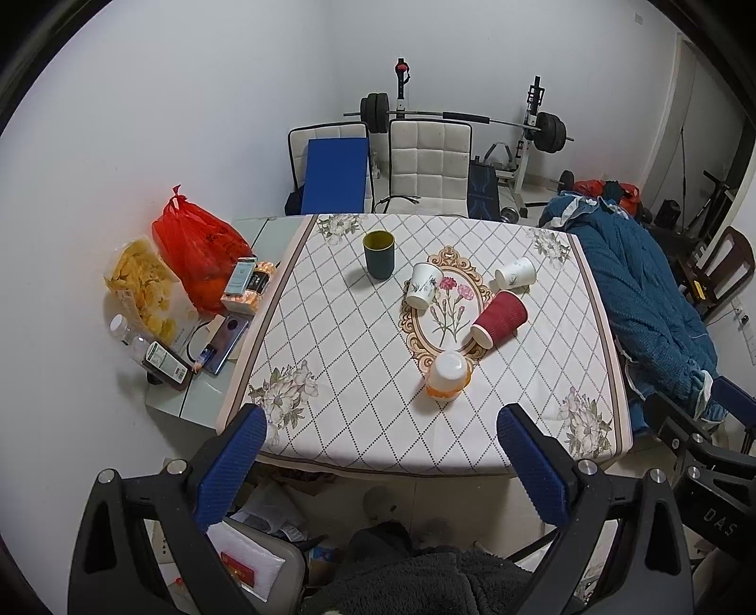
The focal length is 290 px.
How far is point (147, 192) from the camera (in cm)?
48.6
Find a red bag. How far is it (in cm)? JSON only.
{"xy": [201, 246], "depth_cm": 58.9}
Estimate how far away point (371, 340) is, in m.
0.593
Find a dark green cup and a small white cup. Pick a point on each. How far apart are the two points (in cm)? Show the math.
Dark green cup: pixel (379, 242), depth ≈ 64.1 cm
Small white cup: pixel (426, 276), depth ≈ 60.2 cm
Offset in the image plane ≈ 13.1 cm
Depth offset = 64.1 - 60.2 = 3.9 cm
Distance = √(offset in the image plane² + depth offset²) = √(13.1² + 3.9²) = 13.7 cm
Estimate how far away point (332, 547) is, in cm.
86.1
